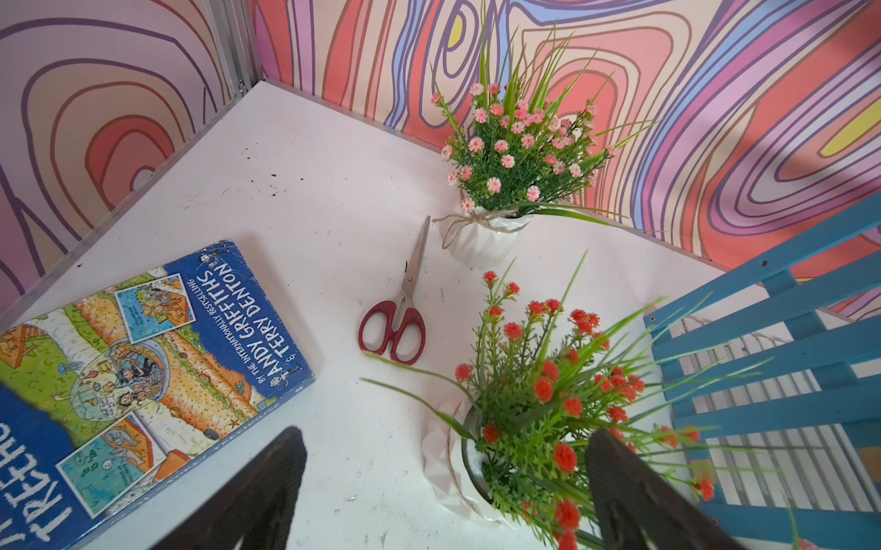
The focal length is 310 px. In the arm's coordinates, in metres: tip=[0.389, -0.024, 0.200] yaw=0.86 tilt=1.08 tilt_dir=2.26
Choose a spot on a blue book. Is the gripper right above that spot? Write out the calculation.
Blue book: pixel (133, 362)
Where the gripper would land: (369, 472)
Offset right in the picture ≈ -0.170 m
Offset up in the picture ≈ 0.058 m
Picture right, in the arm's axes = (cos(yaw), sin(yaw)) = (cos(0.86), sin(0.86)) = (0.652, 0.758)
Picture up, in the arm's axes = (-sin(yaw), cos(yaw)) = (-0.758, 0.652)
Move = offset right × picture right + offset up × picture up = -0.170 × (0.652, 0.758) + 0.058 × (-0.758, 0.652) = (-0.155, -0.091) m
New position = tip + move = (0.389, -0.024) + (-0.155, -0.091) = (0.234, -0.115) m
Length of the move = √((-0.155)² + (-0.091)²) = 0.180 m
Lined up (within 0.02 m)? 0.180 ≥ 0.02, so no
